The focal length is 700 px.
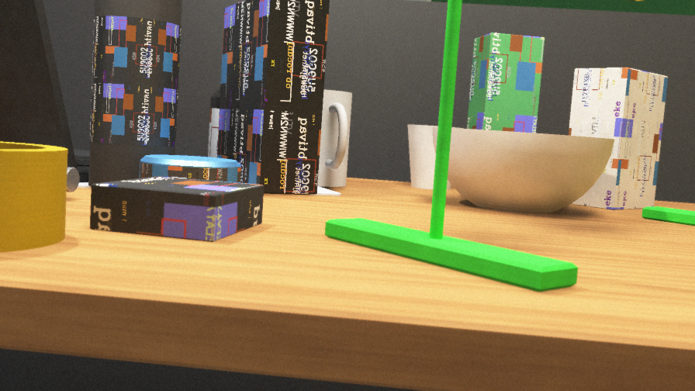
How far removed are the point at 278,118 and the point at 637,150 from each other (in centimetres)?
41.5

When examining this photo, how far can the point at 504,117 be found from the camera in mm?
898

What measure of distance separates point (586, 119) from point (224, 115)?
1.342 ft

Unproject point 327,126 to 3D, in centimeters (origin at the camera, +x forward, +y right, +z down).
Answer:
(79.6, -2.2, -7.9)

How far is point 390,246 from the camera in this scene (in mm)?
398

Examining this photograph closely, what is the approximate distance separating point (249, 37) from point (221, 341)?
1.610 ft

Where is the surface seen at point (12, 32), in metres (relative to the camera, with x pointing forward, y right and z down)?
(0.630, -0.300, -0.146)

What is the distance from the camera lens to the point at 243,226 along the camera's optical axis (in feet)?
1.464

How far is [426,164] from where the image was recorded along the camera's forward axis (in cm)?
89.2

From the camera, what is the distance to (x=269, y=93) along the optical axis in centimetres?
67.0

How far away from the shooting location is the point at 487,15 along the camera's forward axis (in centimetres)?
116.3

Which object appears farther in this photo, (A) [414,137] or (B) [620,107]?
(A) [414,137]

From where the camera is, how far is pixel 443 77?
1.253 feet

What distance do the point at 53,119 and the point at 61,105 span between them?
16 mm

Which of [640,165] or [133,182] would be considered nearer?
[133,182]

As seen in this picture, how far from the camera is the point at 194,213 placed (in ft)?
1.310

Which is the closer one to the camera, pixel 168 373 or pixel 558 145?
pixel 558 145
